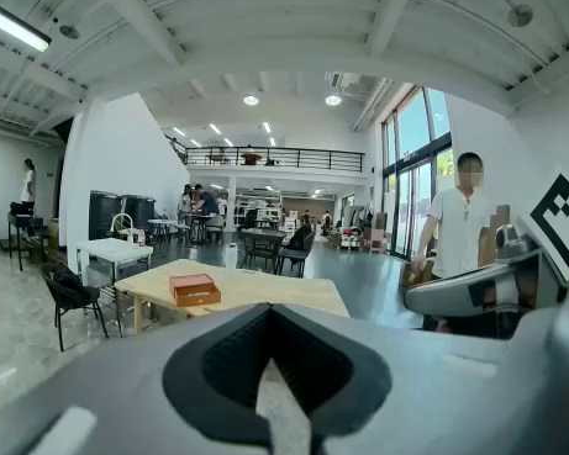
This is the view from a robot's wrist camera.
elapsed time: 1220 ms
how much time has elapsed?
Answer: 1220 ms
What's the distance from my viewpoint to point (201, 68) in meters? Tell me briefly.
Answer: Depth: 1.33 m.
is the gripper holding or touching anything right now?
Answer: it doesn't look like it's holding anything.
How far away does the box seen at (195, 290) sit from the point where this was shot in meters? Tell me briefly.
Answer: Somewhere near 0.97 m.
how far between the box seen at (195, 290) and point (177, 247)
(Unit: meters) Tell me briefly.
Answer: Roughly 3.29 m in a straight line.
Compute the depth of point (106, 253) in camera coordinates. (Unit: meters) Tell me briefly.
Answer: The depth is 1.17 m.
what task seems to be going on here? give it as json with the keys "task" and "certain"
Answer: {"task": "unclear, maybe approaching the wooden table with a reddish-brown box on it", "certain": false}
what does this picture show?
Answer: a wide-angle view of a bright, high-ceilinged indoor space with tables, chairs, a mezzanine and several people, seen from a camera just behind a dark gripper.
